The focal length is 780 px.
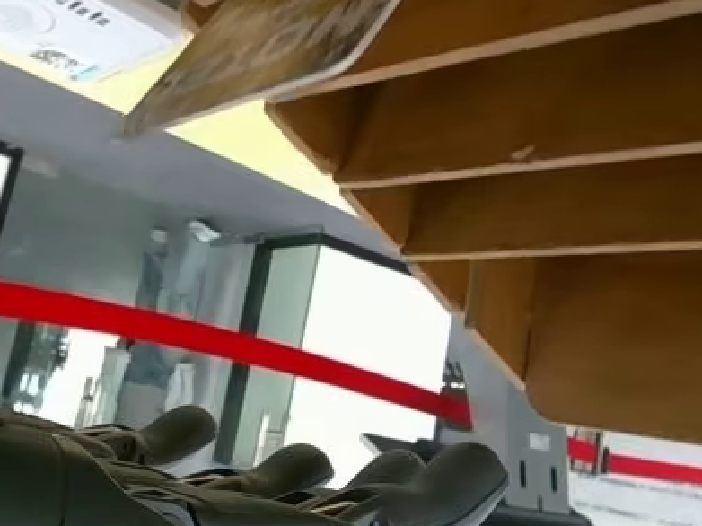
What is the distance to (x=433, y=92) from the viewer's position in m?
0.159

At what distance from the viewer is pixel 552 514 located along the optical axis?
146.3cm

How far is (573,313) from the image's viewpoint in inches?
8.08

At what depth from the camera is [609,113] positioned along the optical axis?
128 millimetres

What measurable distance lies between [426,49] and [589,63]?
2.9cm

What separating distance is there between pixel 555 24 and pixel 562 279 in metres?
0.109

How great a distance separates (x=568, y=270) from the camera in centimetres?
21.1

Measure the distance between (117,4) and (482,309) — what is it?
16.0cm

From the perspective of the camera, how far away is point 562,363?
20.2 centimetres

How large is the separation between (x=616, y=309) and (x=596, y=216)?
0.055 m

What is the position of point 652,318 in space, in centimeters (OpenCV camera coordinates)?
(7.2, 1.3, 19.0)

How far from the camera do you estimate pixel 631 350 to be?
191 mm

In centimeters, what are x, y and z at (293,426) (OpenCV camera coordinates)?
(-26.2, 73.0, 344.1)

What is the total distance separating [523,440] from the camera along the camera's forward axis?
1.455 metres

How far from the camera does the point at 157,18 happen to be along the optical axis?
26.4 cm

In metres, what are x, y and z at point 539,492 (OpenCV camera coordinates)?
(0.348, 0.428, 1.453)
